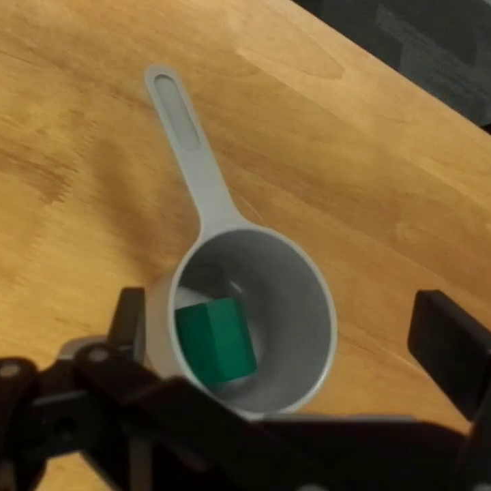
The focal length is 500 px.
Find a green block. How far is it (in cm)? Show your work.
Pixel: (211, 322)
Edges: (205, 303), (225, 381)
Size in the image = √((225 − 205)² + (381 − 303)²) = 81 px
Real size ≈ 3.9 cm
Distance from the camera = focal length × real size / size in the image = 500 × 3.9 / 81 = 24.1 cm
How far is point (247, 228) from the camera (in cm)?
22.8
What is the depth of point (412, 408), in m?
0.320
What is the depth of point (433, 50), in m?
1.693
